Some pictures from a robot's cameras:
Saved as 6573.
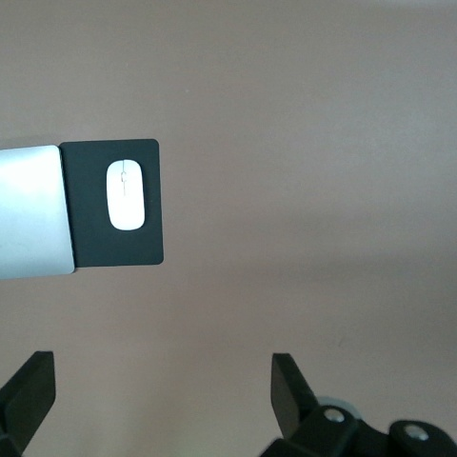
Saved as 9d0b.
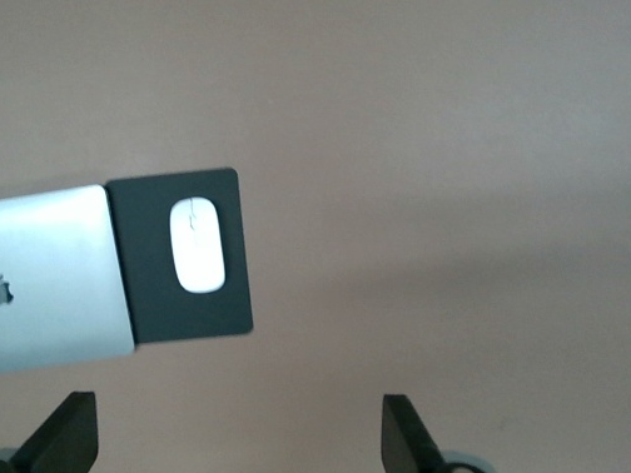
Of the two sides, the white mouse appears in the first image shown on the left.
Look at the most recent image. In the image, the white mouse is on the left.
